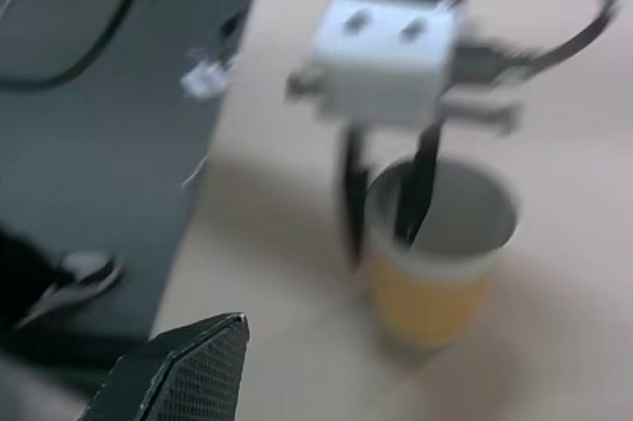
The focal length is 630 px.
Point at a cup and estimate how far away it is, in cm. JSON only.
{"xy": [428, 283], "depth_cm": 28.7}
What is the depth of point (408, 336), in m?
0.33
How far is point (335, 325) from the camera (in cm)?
33.4
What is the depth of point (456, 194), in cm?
30.6
